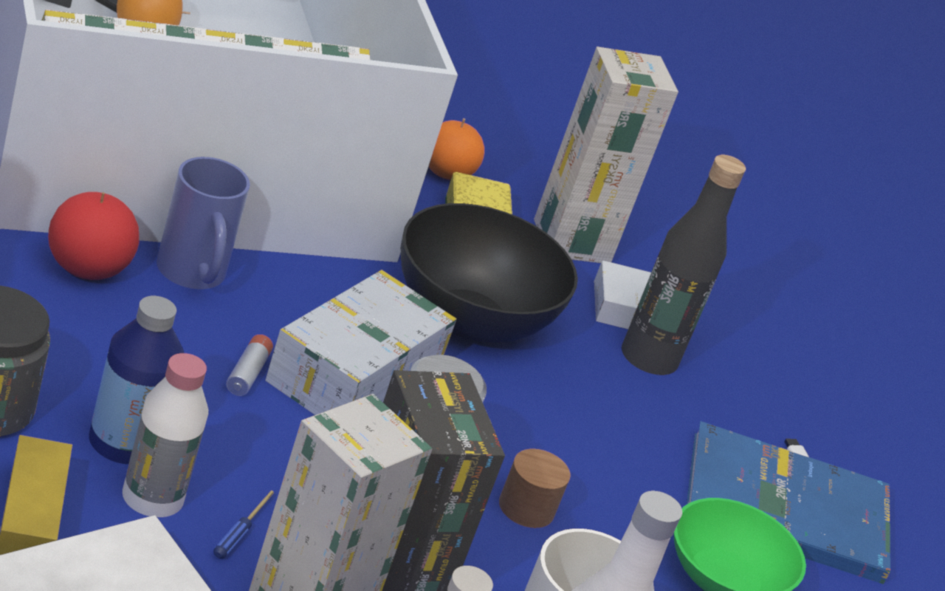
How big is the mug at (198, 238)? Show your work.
True span ~ 12.3 cm
Edges: (186, 287), (219, 159)
Apparent span = sqrt((219 - 186)**2 + (287 - 159)**2) = 132 px
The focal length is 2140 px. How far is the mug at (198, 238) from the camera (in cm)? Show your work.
Distance from the camera = focal length * true span / apparent span = 2140 * 12.3 / 132 = 199.4 cm
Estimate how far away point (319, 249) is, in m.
2.090
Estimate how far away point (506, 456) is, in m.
1.925
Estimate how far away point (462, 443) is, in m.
1.643
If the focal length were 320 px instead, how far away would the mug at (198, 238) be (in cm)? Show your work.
Distance from the camera = focal length * true span / apparent span = 320 * 12.3 / 132 = 29.8 cm
